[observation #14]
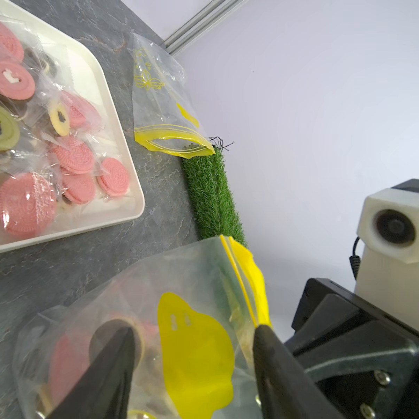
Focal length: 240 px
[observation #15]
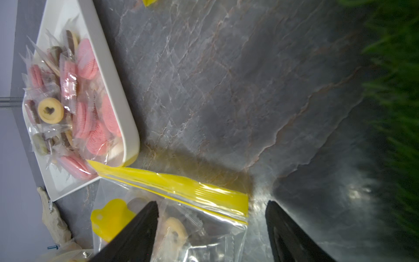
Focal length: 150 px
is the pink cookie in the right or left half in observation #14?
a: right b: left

b

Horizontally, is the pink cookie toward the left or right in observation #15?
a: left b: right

a

